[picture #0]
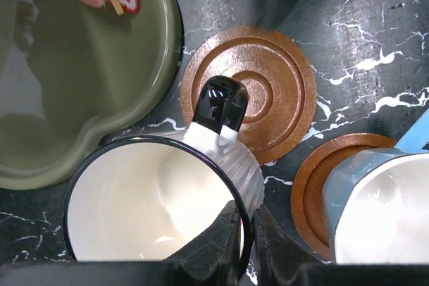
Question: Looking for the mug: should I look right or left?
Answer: right

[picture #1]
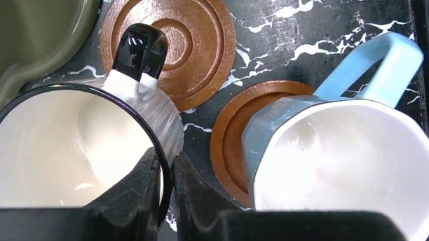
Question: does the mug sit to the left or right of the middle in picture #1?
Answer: right

